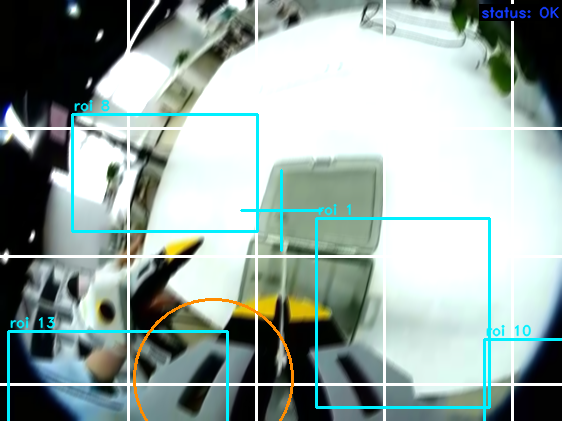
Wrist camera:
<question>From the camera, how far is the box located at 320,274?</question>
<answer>23.1 cm</answer>
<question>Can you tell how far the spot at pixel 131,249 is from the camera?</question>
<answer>102.5 cm</answer>
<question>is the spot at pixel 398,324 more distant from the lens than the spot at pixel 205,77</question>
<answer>no</answer>
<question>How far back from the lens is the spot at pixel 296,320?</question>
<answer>8.5 cm</answer>
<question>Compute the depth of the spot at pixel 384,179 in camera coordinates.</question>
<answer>21.8 cm</answer>
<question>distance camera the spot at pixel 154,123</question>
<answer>345.5 cm</answer>
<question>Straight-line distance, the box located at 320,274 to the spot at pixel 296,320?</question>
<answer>15.5 cm</answer>
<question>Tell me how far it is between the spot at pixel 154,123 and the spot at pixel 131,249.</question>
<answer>409.9 cm</answer>
